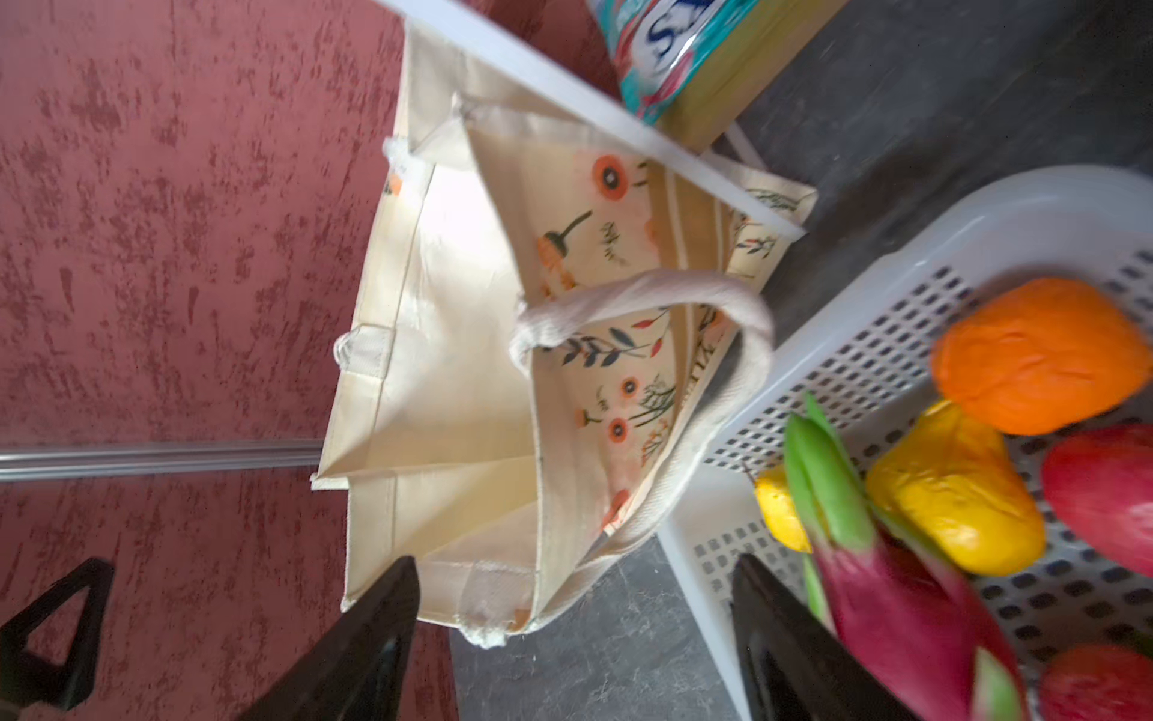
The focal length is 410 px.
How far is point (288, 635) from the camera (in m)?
0.62
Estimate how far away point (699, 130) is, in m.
0.22
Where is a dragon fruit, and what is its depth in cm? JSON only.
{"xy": [895, 602], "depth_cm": 19.2}
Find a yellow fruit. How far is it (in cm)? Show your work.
Location: (946, 479)
Edges: (934, 541), (1005, 446)
Size in pixels = sqrt((1005 - 934)^2 + (541 - 446)^2) = 119 px
True size: about 6.1 cm
Depth = focal length * true size / size in pixels = 410 * 6.1 / 119 = 21.0 cm
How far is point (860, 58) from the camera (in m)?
0.30
